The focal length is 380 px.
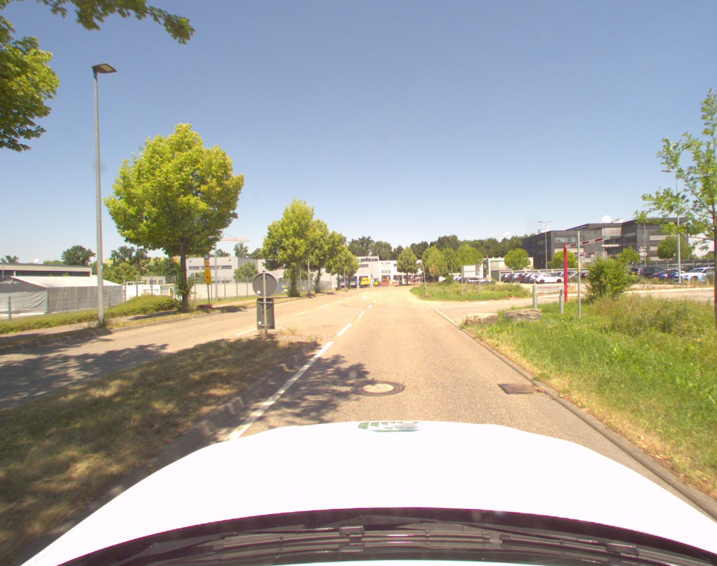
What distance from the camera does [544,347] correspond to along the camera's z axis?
716 centimetres

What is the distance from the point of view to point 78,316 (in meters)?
16.5

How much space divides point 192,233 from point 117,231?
107 inches

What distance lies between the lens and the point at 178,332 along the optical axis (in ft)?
39.4

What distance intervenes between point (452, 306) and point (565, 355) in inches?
649

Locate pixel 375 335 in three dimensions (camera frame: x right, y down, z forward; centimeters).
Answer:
(49, 146, 1050)

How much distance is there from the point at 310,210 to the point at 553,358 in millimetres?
31136

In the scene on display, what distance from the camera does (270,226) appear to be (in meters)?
34.4

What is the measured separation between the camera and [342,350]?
334 inches

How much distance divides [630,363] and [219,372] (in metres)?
6.20

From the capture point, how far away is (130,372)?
5.95m

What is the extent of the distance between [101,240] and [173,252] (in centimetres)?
504

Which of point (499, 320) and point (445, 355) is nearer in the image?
point (445, 355)

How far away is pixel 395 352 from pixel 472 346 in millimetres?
1975

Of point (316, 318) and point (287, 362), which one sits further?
point (316, 318)

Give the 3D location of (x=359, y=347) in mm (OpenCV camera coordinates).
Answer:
(37, 1488, 8897)

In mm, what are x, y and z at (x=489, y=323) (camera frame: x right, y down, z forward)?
(4059, 1245, 11370)

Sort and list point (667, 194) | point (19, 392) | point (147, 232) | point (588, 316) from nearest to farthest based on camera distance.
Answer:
point (19, 392)
point (667, 194)
point (588, 316)
point (147, 232)

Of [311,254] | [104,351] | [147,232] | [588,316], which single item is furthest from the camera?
[311,254]

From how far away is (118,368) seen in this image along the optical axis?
715 centimetres

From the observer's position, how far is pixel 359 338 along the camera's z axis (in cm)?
1006

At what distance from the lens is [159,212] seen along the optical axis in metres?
15.0

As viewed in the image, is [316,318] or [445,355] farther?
[316,318]
